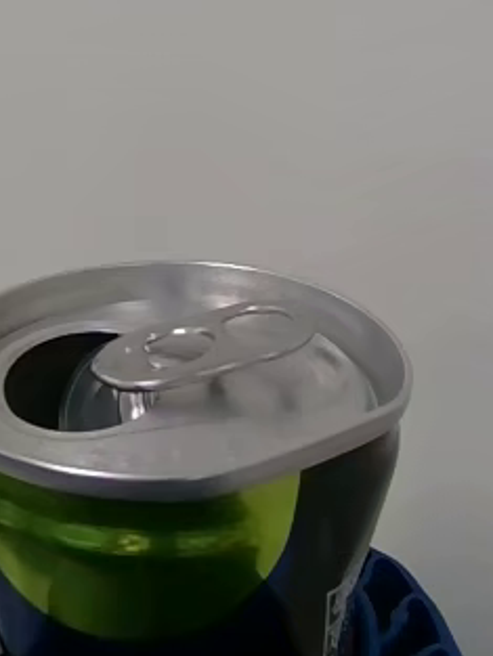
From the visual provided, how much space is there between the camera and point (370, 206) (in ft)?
0.64

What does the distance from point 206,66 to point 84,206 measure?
0.242 feet

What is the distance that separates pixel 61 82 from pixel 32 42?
0.065 ft

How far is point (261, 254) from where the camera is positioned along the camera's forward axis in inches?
8.67

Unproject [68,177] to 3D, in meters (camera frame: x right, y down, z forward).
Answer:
(-0.060, -0.051, 0.270)

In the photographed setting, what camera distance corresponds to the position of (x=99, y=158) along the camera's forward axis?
0.26 m

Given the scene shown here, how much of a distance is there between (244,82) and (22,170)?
112mm

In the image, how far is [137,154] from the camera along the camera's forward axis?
0.24m

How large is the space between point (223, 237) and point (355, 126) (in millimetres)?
54

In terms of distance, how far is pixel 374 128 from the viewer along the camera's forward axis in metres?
0.19

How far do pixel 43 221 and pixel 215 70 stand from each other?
0.333 ft

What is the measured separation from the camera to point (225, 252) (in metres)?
0.23

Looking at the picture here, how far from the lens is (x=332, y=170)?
199 mm

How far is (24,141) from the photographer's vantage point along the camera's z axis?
0.28 metres

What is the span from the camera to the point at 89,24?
9.53 inches

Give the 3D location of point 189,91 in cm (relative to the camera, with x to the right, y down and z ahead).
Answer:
(-1.5, -6.5, 22.2)

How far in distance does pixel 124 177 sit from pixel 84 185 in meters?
0.02

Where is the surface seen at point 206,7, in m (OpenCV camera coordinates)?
(-0.010, -0.083, 0.210)
